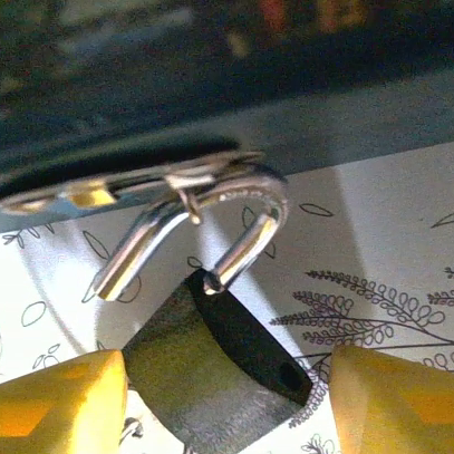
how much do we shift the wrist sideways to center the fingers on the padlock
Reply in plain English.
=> I'd say 3mm to the left.
